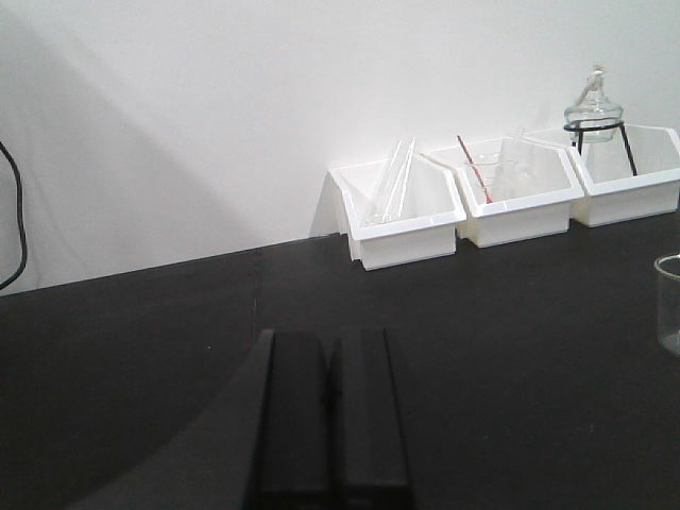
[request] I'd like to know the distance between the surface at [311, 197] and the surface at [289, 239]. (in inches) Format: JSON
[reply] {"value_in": 3.2}
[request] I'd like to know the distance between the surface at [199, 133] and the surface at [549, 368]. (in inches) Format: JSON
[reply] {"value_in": 24.1}
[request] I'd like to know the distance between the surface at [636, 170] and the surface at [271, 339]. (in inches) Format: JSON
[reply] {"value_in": 32.0}
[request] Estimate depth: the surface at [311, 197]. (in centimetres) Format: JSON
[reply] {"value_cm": 87.7}
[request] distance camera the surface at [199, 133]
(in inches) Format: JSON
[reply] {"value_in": 32.6}
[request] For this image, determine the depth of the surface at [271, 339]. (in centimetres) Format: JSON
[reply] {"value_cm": 11.2}
